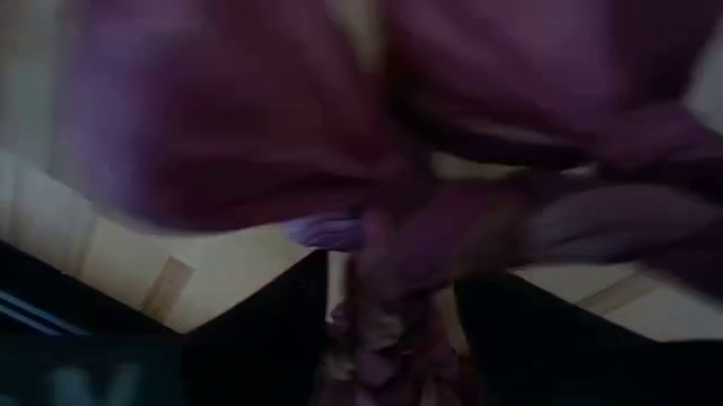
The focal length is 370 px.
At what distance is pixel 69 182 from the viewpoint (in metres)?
0.139

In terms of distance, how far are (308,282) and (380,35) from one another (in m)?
0.067

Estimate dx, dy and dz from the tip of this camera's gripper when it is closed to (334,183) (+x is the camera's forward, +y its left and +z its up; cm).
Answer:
(-0.4, 1.8, 2.6)

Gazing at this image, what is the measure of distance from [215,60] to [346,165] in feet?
0.144

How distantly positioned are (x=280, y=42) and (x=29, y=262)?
0.168 m

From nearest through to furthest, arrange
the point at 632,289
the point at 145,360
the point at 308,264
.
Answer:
1. the point at 145,360
2. the point at 308,264
3. the point at 632,289

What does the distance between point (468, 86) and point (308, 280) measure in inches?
2.62

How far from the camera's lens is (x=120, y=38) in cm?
9.5

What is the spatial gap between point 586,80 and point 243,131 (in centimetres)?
9.2

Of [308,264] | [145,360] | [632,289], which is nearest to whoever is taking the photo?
[145,360]

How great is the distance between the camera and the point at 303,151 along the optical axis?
4.04 inches

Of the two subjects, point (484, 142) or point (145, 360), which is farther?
point (484, 142)

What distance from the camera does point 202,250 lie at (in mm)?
153

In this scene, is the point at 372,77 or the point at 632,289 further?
the point at 632,289

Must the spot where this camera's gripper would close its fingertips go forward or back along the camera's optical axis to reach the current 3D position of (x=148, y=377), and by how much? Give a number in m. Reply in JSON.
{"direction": "back", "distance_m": 0.075}

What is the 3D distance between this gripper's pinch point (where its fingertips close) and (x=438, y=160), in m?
0.036

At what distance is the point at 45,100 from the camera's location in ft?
0.395

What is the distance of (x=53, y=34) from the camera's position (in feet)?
0.353

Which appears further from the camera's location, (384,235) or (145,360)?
(384,235)

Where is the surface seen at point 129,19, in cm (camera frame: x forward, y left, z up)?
(9.4, 6.1, 4.9)

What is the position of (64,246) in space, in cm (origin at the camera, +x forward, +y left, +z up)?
(16.4, 13.5, -1.8)

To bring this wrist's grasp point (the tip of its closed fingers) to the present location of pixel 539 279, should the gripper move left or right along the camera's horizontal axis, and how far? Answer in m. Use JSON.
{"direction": "right", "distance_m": 0.055}

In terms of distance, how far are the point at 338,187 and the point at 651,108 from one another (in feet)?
0.285

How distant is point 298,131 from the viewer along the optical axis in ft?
0.335

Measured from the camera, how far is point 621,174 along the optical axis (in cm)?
10.4

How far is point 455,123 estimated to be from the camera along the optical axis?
10.6 cm

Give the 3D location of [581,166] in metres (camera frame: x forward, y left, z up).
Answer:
(0.106, -0.064, 0.012)
